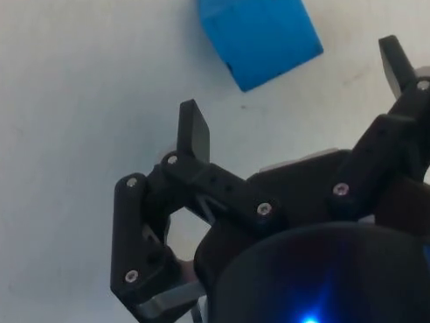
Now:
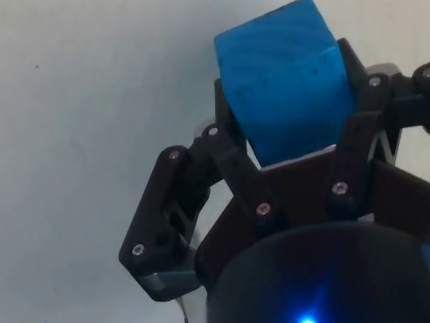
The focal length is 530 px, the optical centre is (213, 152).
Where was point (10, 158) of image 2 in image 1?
out of view
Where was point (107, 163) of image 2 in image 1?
[57, 147]
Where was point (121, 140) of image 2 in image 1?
[69, 122]
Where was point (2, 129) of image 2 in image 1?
out of view
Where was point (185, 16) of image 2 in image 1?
out of view
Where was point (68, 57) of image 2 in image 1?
[1, 29]
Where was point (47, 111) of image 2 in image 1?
out of view
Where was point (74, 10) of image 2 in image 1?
out of view
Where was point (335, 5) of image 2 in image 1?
out of view
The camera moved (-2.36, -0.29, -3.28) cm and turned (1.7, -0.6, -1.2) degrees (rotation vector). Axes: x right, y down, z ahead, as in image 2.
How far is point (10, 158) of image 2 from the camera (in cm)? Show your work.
Match in image 1: out of view, so can't triangulate
Estimated depth: about 38.6 cm
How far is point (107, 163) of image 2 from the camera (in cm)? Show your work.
Match in image 1: (57, 147)
Lens distortion: small
Corrected for the turn = (57, 147) rotated by (-1.7, 0.6, 1.2) degrees = (63, 160)
Parallax in x = 63 - 107 = -44 px
Pixels from centre = 63 - 213 = -150 px
Depth = (focal length * move right - pixels from centre * move ahead) / parallax = (530 * (-2.36) - (-150) * (-3.28)) / (-44) = (-1250.8 - 492) / (-44) = -1742.8 / (-44) = 39.6 cm
